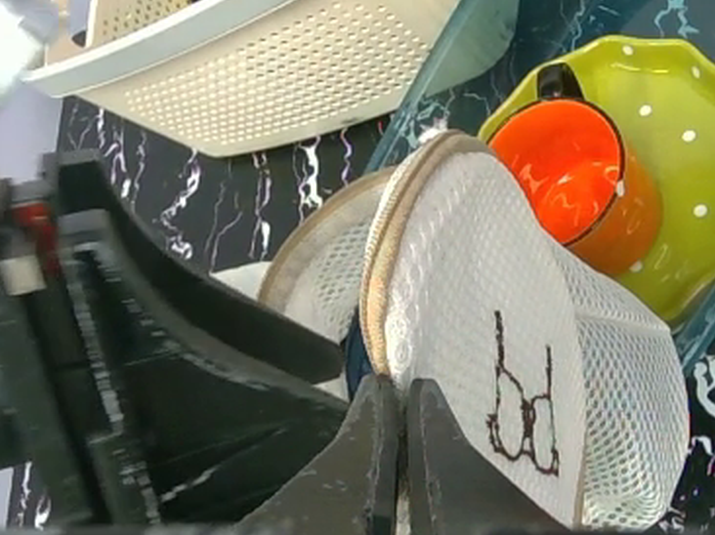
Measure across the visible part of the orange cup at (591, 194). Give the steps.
Actual size ≈ 11.2 cm
Endpoints: (528, 103), (637, 260)
Size in the image = √((637 - 528)² + (260 - 103)²) = 191 px
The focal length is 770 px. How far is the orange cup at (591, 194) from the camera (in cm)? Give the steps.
Depth = focal length · actual size / size in the image = 770 · 11.2 / 191 = 45.2 cm
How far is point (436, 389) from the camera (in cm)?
13.5
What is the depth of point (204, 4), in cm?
46.8
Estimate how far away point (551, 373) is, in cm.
21.2
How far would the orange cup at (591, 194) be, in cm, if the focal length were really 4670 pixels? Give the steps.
Depth = focal length · actual size / size in the image = 4670 · 11.2 / 191 = 273.8 cm
